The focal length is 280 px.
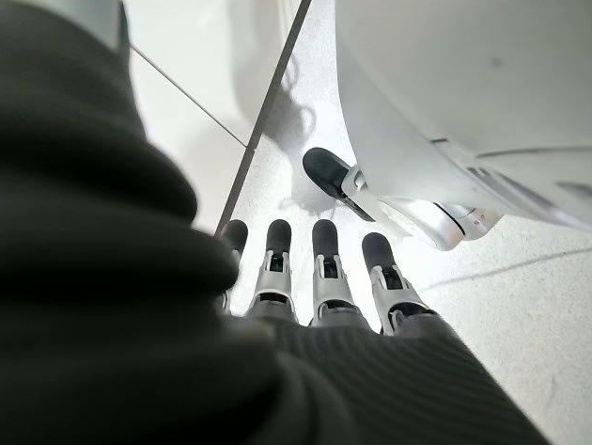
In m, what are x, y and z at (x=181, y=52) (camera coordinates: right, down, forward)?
(-0.120, -0.180, 0.287)

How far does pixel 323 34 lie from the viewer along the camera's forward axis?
21.62 inches

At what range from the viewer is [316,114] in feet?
1.788

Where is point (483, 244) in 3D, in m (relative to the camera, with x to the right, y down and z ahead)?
(0.301, 0.035, 0.473)

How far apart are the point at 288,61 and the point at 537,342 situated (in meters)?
0.642

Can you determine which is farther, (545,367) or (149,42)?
(545,367)

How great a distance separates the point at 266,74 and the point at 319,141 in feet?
0.493

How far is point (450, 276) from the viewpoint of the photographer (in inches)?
18.73

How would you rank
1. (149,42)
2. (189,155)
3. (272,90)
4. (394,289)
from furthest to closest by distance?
(272,90)
(189,155)
(149,42)
(394,289)

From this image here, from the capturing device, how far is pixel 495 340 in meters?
0.459

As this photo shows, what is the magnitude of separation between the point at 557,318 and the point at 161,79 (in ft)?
2.088

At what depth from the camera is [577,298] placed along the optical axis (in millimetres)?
449

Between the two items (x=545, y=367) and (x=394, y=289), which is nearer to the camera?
(x=394, y=289)

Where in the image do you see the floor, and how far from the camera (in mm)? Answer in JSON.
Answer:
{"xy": [523, 326], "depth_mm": 456}

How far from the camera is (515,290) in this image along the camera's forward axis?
1.513 feet

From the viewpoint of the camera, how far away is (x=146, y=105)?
265 millimetres

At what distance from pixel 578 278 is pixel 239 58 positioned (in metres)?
0.606

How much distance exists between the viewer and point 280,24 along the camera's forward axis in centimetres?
47.4
